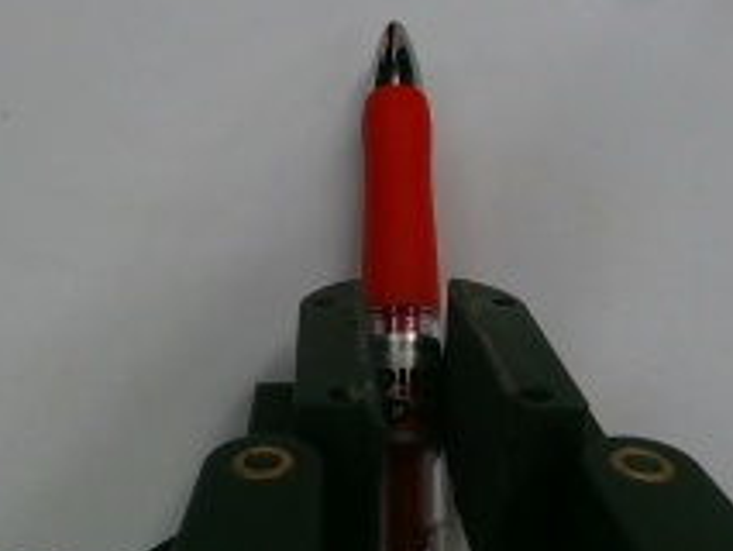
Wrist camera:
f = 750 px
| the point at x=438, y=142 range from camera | 14 centimeters |
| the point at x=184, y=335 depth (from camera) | 13 centimeters |
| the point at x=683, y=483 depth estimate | 7 centimeters |
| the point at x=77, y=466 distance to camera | 12 centimeters |
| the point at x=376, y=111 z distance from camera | 12 centimeters |
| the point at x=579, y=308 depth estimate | 13 centimeters |
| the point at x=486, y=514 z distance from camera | 8 centimeters |
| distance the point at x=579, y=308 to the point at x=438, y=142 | 4 centimeters |
